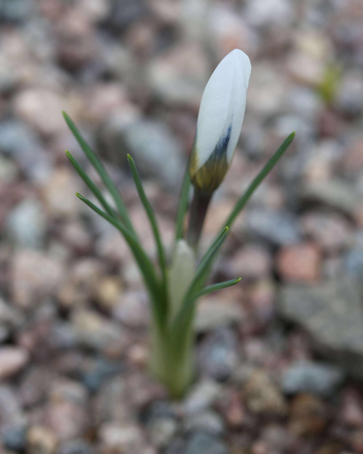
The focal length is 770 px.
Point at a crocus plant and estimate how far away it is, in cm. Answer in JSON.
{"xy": [183, 256], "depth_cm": 17.5}
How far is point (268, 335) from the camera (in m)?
0.215
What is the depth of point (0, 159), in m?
0.254
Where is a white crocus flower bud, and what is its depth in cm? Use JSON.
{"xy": [220, 121], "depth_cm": 14.8}
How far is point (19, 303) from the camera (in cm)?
21.1
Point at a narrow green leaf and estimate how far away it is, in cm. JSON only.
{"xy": [153, 226], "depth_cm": 17.1}
